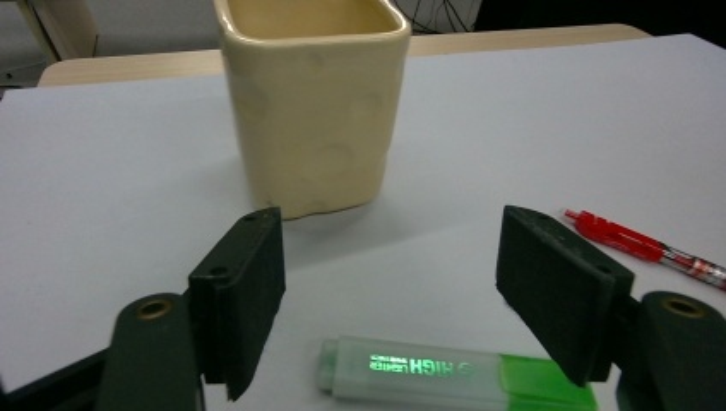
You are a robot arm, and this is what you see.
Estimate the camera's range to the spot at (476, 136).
310 millimetres or so.
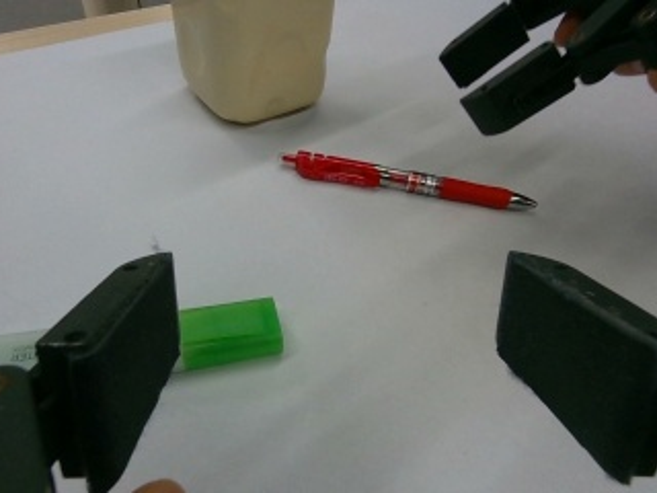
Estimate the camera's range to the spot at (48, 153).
256 millimetres or so.
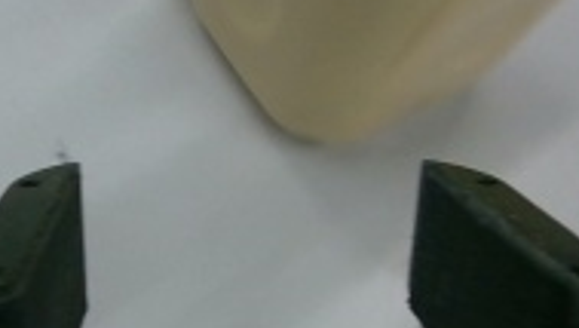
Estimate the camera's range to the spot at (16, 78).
184 millimetres or so.
